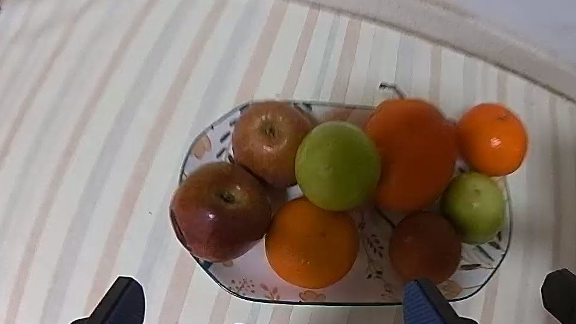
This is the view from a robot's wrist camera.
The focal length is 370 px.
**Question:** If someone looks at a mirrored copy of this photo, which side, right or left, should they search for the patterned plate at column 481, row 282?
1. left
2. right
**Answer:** 1

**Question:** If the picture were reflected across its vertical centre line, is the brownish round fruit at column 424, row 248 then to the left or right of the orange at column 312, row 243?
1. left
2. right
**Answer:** 1

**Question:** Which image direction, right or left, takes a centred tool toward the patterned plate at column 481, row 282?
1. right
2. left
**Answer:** 1

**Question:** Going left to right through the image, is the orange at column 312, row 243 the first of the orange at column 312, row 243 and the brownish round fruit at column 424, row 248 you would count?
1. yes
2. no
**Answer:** 1

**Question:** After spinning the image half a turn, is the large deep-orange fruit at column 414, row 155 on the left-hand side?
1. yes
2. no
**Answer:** 1

